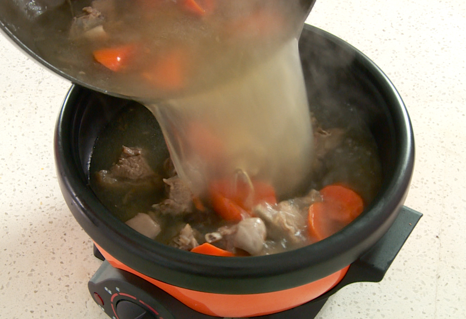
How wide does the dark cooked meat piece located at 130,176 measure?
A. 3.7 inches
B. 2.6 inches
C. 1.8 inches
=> C.
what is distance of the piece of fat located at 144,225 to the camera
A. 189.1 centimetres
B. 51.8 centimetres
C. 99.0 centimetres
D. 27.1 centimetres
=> B.
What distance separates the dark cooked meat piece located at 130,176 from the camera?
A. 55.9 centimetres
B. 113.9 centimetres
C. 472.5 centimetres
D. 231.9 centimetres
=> A.
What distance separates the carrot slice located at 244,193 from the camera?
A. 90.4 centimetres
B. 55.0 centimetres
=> B.
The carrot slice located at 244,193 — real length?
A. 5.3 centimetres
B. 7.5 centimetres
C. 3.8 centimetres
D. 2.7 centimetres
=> A.
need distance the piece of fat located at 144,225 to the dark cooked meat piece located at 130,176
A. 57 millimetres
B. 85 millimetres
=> A.
